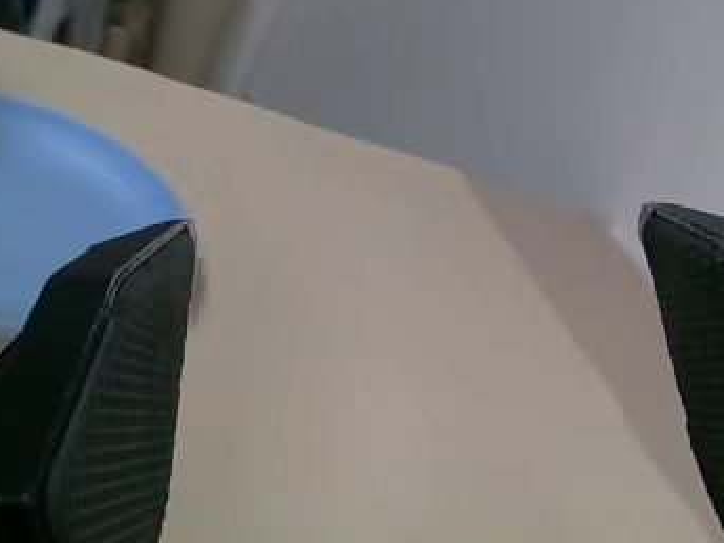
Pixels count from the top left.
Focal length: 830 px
Seen from the camera, point (82,288) lies at a depth of 0.076 m.
The distance from point (152,309) to point (718,401) is 0.057 m.
From where the picture was taken, point (129,523) is about 0.075 m away.
The z-distance from the camera to point (718,401) is 0.084 m.
